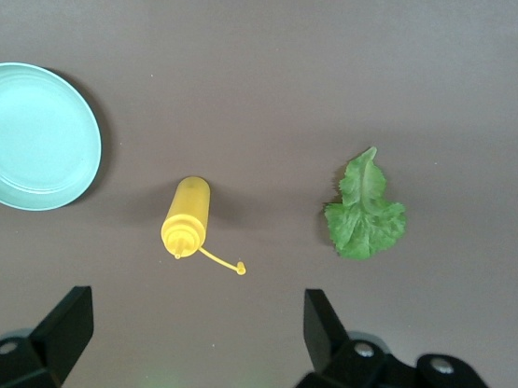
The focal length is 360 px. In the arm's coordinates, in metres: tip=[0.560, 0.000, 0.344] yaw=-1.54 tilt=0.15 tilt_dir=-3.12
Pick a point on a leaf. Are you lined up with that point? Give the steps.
Leaf: at (367, 224)
Spot straight below the gripper: (214, 142)
Error right in the image ≈ 0.220 m
Error up in the image ≈ -0.124 m
Image right, in the arm's axes = (cos(yaw), sin(yaw)) = (cos(-1.54), sin(-1.54)) = (0.031, -1.000)
Image up, in the arm's axes = (-sin(yaw), cos(yaw)) = (1.000, 0.031)
Move = error right · image right + error up · image up = 0.220 · (0.031, -1.000) + (-0.124) · (1.000, 0.031) = (-0.117, -0.224) m
New position = tip + move = (0.560, 0.000) + (-0.117, -0.224) = (0.443, -0.224) m
Distance to move = √((-0.117)² + (-0.224)²) = 0.253 m
Lined up (within 0.02 m)? 0.253 ≥ 0.02, so no
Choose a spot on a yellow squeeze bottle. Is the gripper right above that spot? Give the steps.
Yellow squeeze bottle: at (184, 227)
Spot straight below the gripper: (214, 142)
Error right in the image ≈ -0.030 m
Error up in the image ≈ -0.059 m
Image right, in the arm's axes = (cos(yaw), sin(yaw)) = (cos(-1.54), sin(-1.54)) = (0.031, -1.000)
Image up, in the arm's axes = (-sin(yaw), cos(yaw)) = (1.000, 0.031)
Move = error right · image right + error up · image up = -0.030 · (0.031, -1.000) + (-0.059) · (1.000, 0.031) = (-0.060, 0.028) m
New position = tip + move = (0.560, 0.000) + (-0.060, 0.028) = (0.500, 0.028) m
Distance to move = √((-0.060)² + 0.028²) = 0.066 m
Lined up (within 0.02 m)? 0.066 ≥ 0.02, so no
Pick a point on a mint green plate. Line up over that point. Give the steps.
Mint green plate: at (24, 136)
Spot straight below the gripper: (214, 142)
Error right in the image ≈ -0.257 m
Error up in the image ≈ 0.014 m
Image right, in the arm's axes = (cos(yaw), sin(yaw)) = (cos(-1.54), sin(-1.54)) = (0.031, -1.000)
Image up, in the arm's axes = (-sin(yaw), cos(yaw)) = (1.000, 0.031)
Move = error right · image right + error up · image up = -0.257 · (0.031, -1.000) + 0.014 · (1.000, 0.031) = (0.006, 0.257) m
New position = tip + move = (0.560, 0.000) + (0.006, 0.257) = (0.566, 0.257) m
Distance to move = √(0.006² + 0.257²) = 0.257 m
Lined up already (within 0.02 m)? 0.257 ≥ 0.02, so no
